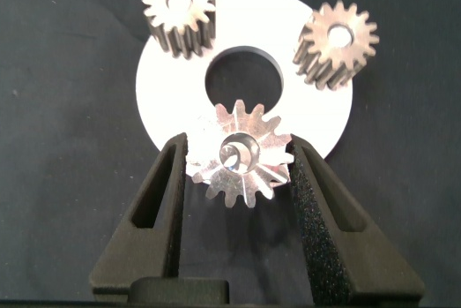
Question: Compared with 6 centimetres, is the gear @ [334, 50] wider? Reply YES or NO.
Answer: NO

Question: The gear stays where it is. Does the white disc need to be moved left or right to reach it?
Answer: right

